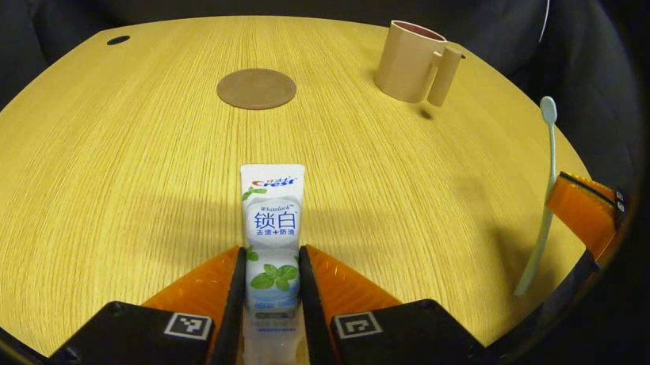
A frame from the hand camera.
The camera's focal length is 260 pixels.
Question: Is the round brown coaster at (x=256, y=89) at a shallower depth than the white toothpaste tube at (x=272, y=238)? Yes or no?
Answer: no

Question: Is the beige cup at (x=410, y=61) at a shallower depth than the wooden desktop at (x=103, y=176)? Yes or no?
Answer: no

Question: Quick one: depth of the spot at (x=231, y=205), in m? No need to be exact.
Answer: 0.17 metres

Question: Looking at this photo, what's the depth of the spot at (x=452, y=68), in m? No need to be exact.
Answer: 0.21 metres

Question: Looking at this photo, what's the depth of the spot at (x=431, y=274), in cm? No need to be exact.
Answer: 16 centimetres

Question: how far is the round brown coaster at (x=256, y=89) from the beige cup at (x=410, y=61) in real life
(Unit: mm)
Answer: 181 millimetres

